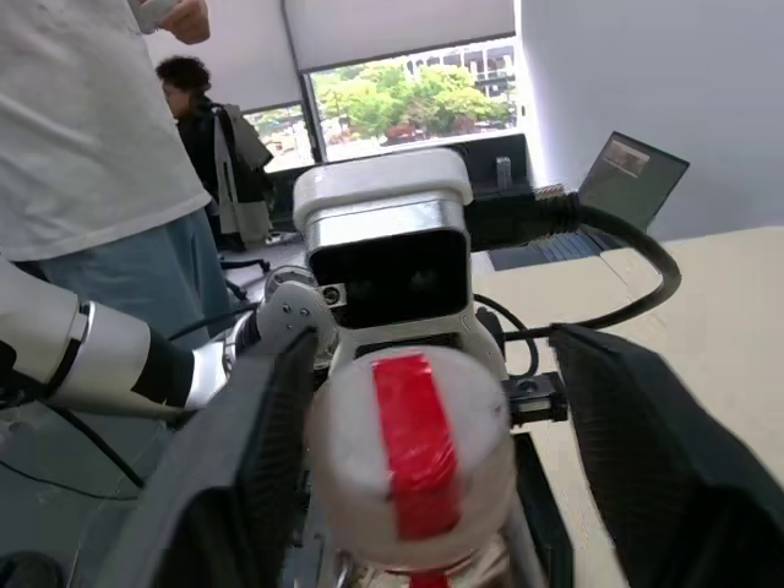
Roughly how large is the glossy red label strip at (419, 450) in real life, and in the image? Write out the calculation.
Actual span ≈ 3.2 cm
Endpoints: (404, 357), (434, 536)
Span in the image = √((434 - 404)² + (536 - 357)²) = 181 px
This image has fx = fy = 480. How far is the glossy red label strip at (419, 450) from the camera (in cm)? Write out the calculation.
Distance from the camera = focal length · actual span / span in the image = 480 · 3.2 / 181 = 8.5 cm
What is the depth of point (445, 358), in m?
0.097
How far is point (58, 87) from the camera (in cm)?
76.9
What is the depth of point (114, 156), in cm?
83.3
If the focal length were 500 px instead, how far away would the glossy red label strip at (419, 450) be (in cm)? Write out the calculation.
Distance from the camera = focal length · actual span / span in the image = 500 · 3.2 / 181 = 8.8 cm
